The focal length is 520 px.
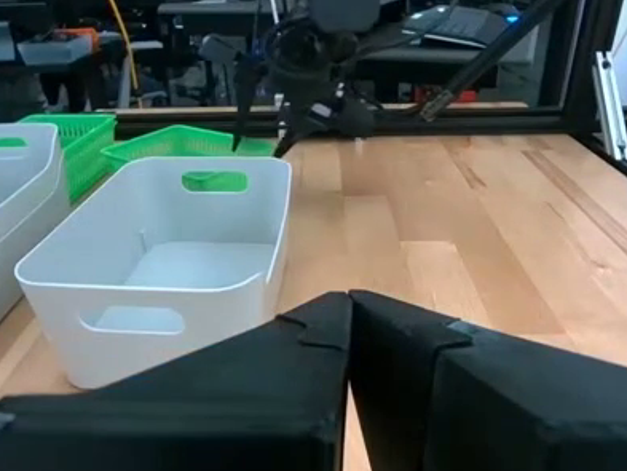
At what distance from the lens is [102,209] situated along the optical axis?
14.95 inches

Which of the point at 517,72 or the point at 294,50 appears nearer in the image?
the point at 294,50

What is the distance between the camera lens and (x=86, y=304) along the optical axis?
0.908ft

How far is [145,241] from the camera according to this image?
45.0cm

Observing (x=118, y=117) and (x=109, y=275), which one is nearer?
(x=109, y=275)

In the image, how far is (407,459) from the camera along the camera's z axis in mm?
65

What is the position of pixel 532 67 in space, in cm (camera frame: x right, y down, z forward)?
(37.0, -28.4, 87.4)

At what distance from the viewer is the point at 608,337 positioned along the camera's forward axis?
0.354 meters

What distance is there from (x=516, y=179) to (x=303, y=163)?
251mm

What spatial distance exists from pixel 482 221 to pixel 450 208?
1.50 inches

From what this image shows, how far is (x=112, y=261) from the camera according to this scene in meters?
0.393

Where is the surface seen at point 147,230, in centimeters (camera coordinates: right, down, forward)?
(-14.6, -0.4, 45.1)

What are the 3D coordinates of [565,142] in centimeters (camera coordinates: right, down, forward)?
(34.2, -12.6, 70.4)

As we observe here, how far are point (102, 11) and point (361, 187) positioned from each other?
2.465 m

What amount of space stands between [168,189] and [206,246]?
0.200ft

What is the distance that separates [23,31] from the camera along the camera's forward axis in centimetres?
169.4

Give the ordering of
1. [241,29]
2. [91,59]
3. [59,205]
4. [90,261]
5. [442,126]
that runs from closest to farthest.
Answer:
[90,261] → [59,205] → [442,126] → [241,29] → [91,59]

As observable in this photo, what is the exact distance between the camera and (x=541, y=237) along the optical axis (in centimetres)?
47.6

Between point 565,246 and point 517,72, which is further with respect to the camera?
point 517,72

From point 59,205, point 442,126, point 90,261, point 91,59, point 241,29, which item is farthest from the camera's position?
point 91,59

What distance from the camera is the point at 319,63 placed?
18.61 inches

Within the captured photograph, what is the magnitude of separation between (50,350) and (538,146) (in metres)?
0.625

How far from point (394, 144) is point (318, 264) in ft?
1.045
